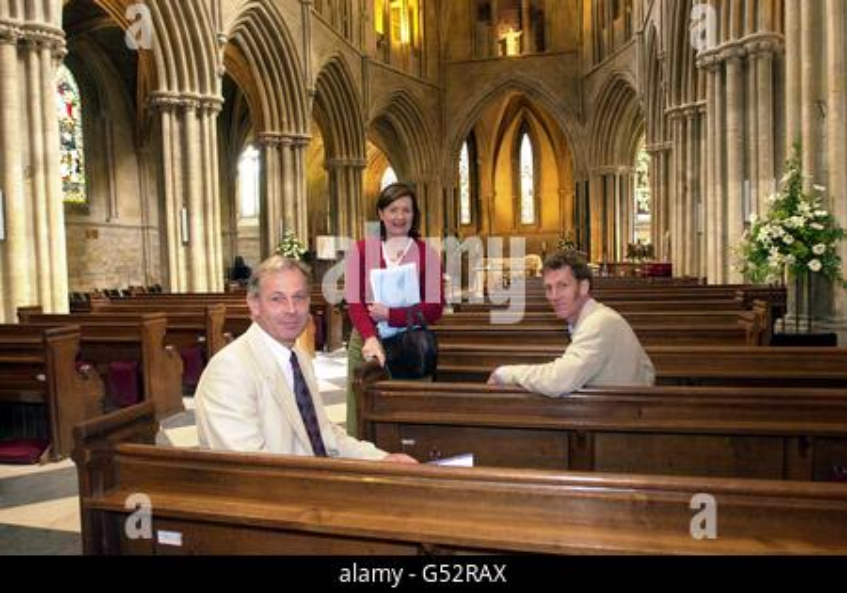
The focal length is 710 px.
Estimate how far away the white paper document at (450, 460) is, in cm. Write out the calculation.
Opposite edges: (429, 461), (474, 461)
True size ≈ 16.1 cm
Size in pixels = 474 − 429 = 45 px
Depth = focal length × true size ÷ size in pixels = 710 × 16.1 ÷ 45 = 254.0 cm
